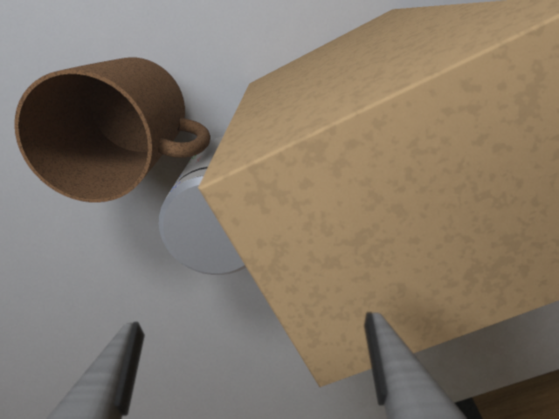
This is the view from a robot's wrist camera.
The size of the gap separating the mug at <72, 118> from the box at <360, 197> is 1.5 inches.
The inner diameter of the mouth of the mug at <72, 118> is 3.0 inches.
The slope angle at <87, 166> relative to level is 89°.
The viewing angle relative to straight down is 24°.
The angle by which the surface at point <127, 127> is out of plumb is 90°.
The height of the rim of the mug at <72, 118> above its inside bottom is 4.0 inches.
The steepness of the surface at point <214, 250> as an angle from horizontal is 0°.
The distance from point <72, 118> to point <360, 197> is 10.7 inches.
